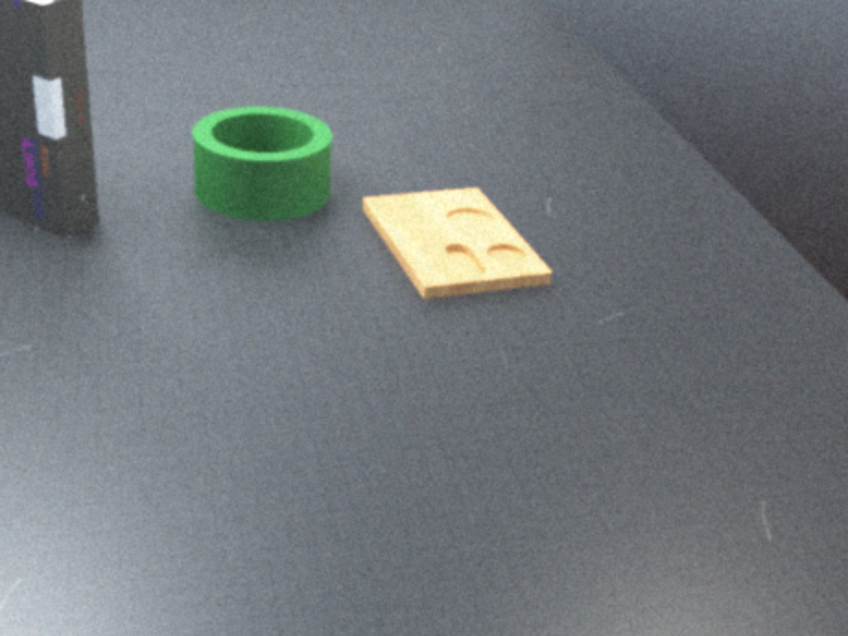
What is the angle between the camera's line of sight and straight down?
59 degrees.
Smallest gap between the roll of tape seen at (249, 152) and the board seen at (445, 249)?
0.029 m.
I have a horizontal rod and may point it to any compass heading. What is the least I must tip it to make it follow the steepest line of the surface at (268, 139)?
90 degrees.
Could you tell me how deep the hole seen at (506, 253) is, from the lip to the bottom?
0.005 m.
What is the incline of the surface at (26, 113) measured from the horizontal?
90 degrees.
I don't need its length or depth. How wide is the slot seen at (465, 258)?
0.019 m.
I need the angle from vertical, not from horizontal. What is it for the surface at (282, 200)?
0 degrees.
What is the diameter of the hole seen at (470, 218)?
0.036 m.
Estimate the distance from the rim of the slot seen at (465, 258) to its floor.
0.007 m.
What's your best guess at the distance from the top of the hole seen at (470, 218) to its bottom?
0.005 m.
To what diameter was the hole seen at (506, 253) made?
0.029 m.
